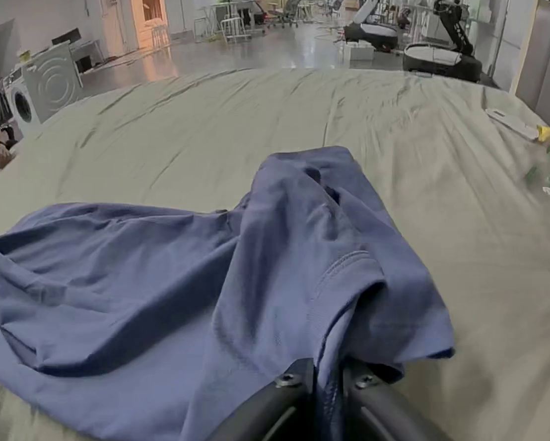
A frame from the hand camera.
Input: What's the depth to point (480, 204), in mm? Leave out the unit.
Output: 310
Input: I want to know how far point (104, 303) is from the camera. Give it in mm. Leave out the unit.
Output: 249
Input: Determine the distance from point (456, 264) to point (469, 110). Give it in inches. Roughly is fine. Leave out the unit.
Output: 20
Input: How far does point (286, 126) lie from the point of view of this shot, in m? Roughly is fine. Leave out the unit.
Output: 0.51
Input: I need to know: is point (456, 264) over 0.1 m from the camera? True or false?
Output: true
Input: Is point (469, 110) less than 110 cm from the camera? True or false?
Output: true
